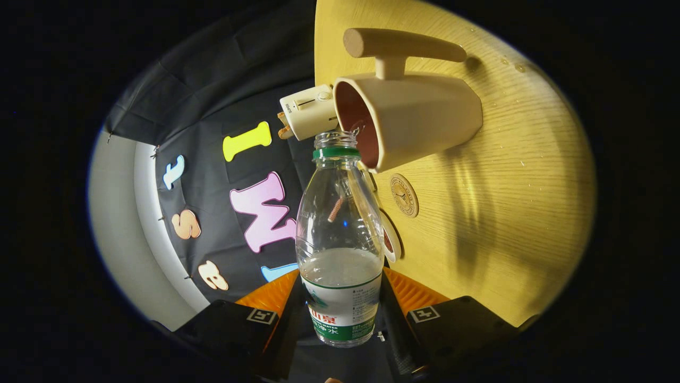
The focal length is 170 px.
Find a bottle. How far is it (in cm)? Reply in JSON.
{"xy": [338, 245], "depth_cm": 9.8}
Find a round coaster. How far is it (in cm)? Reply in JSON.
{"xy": [402, 189], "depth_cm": 33.1}
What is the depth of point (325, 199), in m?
0.101
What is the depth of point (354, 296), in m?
0.094
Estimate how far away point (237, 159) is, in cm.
73.5
